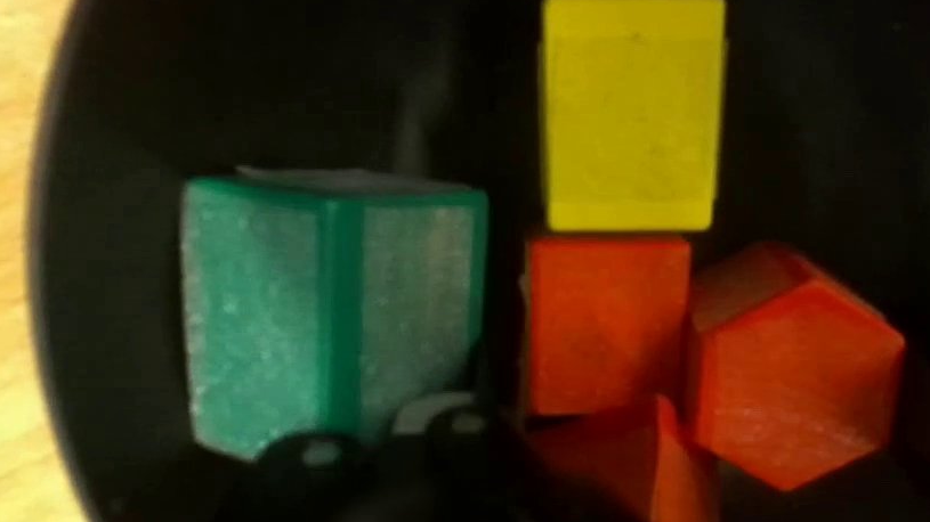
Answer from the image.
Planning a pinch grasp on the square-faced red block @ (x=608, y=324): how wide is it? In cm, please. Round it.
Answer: 3
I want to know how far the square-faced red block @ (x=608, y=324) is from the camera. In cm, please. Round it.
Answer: 15
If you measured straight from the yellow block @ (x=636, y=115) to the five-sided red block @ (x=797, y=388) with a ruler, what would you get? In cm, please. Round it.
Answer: 5
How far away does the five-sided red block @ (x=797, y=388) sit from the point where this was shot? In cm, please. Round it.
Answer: 14
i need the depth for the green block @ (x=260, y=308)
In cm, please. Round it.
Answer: 13
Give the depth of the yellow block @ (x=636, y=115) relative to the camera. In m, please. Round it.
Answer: 0.13
